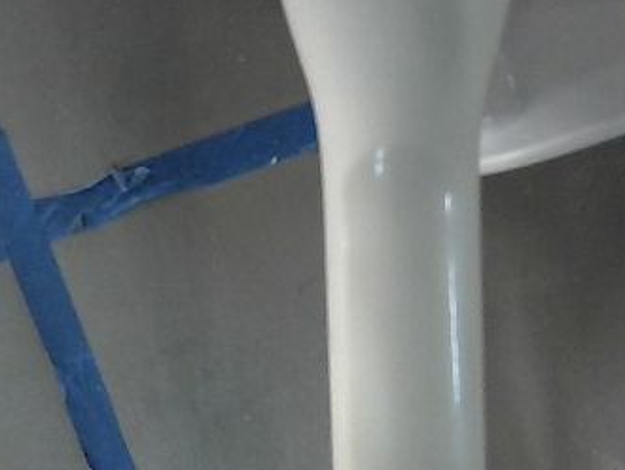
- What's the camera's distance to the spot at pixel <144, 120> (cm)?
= 18.5
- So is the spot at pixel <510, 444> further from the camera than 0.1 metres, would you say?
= Yes.
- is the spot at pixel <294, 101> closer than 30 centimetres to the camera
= Yes.
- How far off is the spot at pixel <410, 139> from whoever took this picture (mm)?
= 130
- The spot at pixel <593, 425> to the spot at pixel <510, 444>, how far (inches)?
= 0.7
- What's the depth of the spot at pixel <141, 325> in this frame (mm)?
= 195
